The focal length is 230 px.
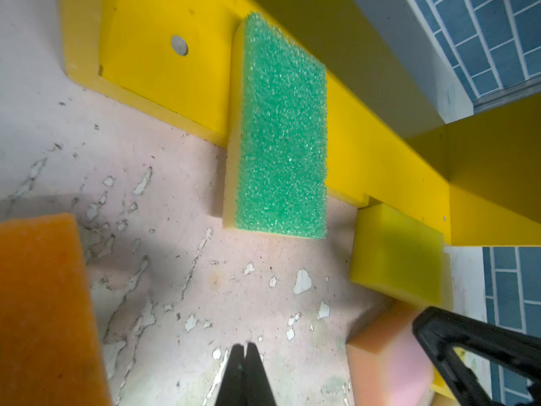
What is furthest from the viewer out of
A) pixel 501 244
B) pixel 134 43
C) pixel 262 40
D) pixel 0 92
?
pixel 501 244

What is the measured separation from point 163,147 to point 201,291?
0.263ft

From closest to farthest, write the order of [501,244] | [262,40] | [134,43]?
1. [134,43]
2. [262,40]
3. [501,244]

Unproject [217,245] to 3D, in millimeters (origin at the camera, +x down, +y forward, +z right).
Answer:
(25, 138, -33)

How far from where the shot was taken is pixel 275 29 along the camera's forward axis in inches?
5.54

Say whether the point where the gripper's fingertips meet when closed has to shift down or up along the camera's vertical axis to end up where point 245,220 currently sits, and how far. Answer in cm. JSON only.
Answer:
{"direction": "up", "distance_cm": 5.0}

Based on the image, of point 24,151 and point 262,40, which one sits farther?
point 262,40

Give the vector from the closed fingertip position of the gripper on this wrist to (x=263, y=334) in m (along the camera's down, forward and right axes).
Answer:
(0.027, 0.063, 0.007)

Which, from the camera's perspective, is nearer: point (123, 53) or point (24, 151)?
point (24, 151)

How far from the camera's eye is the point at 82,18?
0.251ft

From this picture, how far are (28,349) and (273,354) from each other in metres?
0.14

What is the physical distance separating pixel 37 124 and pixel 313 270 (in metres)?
0.19

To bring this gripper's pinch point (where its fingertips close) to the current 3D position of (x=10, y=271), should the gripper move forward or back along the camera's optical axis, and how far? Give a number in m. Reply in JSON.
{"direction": "back", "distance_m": 0.022}

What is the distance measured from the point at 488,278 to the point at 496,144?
1.358 ft

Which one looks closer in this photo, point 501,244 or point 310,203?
point 310,203

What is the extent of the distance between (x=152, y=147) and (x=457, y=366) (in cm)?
17.1

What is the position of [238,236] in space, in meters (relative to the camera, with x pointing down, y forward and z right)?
(0.022, 0.149, -0.022)

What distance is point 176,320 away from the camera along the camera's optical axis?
115 millimetres

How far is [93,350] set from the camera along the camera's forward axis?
0.255ft

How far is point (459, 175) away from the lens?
1.356ft

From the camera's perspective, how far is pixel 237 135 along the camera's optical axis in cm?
12.2

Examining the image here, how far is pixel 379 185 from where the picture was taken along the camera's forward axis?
260mm

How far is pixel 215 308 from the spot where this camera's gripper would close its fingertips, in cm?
4.8

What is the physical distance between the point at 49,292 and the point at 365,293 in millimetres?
253

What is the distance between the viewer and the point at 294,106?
0.463ft

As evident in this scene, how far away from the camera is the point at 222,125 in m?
0.14

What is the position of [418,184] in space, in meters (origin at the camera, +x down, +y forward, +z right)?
(-0.021, 0.335, 0.196)
